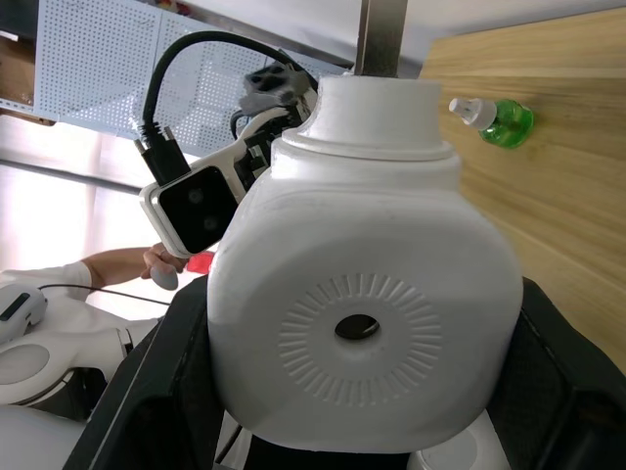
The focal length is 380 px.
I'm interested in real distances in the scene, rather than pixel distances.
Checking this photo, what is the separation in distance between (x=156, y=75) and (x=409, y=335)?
0.694ft

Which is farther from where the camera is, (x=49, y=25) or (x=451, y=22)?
(x=49, y=25)

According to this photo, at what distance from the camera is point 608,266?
27.9 cm

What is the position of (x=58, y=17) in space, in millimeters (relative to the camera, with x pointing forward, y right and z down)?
(1057, -720, -616)

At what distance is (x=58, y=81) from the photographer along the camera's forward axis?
3.733 feet

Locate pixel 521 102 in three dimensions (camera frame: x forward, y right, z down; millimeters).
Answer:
(402, 220, -142)

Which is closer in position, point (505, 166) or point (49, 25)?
point (505, 166)

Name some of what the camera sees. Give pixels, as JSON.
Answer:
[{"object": "mosquito repellent heater", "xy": [362, 324]}]

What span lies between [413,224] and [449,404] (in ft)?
0.126

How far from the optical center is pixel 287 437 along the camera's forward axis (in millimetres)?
77

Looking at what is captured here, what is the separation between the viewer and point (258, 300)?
65 millimetres

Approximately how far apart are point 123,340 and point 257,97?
0.241m

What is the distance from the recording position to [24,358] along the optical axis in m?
0.298

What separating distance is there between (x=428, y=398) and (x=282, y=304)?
0.035 metres

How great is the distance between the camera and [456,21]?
0.519 metres

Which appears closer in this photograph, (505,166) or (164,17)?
(505,166)

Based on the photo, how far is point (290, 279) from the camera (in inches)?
2.53

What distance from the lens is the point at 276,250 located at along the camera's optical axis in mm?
63
